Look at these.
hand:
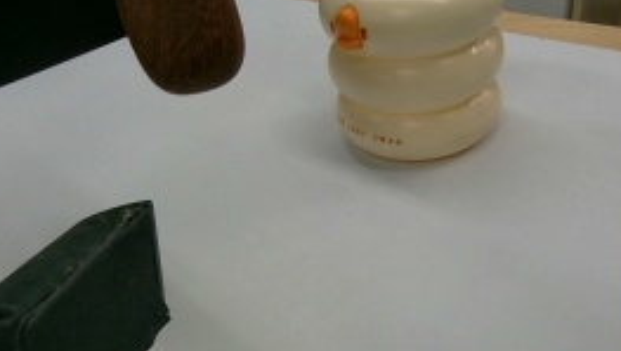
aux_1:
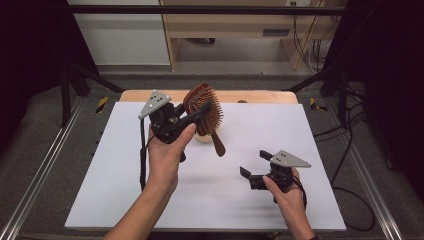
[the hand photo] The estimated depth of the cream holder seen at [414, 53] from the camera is 258 mm.
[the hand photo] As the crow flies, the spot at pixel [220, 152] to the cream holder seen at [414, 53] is 154 mm.
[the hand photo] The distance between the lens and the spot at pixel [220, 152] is 352 mm.
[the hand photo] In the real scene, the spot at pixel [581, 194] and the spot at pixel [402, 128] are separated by 100 mm, point to point.
